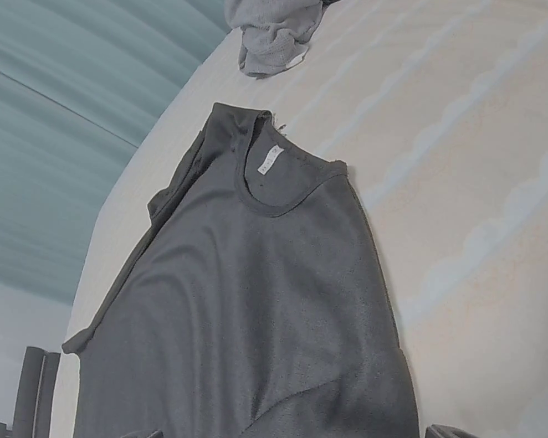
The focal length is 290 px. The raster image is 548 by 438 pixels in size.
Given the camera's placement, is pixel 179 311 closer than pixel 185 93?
Yes

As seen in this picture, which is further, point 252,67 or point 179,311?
point 252,67

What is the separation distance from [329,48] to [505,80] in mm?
240

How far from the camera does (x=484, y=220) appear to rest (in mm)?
123

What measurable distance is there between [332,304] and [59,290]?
9.060ft

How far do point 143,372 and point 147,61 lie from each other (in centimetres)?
154.0

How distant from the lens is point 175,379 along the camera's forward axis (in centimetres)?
22.3

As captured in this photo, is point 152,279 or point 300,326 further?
point 152,279

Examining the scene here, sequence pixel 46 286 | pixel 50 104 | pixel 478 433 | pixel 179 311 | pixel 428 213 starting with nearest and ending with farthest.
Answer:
pixel 478 433 → pixel 428 213 → pixel 179 311 → pixel 50 104 → pixel 46 286

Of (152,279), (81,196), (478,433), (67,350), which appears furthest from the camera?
(81,196)

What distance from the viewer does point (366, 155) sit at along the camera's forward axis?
0.207 meters

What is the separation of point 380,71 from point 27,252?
2521 millimetres

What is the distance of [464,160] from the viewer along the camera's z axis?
0.484 feet

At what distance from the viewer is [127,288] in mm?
452

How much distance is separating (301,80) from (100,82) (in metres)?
1.469

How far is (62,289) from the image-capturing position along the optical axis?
2.105 metres

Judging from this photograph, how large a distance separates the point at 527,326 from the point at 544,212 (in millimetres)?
55

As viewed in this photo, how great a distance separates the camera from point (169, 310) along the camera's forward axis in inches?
11.35

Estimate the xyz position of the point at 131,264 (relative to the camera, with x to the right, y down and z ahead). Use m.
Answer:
(-0.249, 0.070, 0.470)

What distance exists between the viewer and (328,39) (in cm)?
36.5

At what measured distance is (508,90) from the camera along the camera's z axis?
14.7 cm

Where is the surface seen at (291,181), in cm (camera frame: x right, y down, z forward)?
(1.4, -3.2, 24.4)

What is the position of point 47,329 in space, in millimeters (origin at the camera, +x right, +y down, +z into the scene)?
(-1912, 806, 1908)
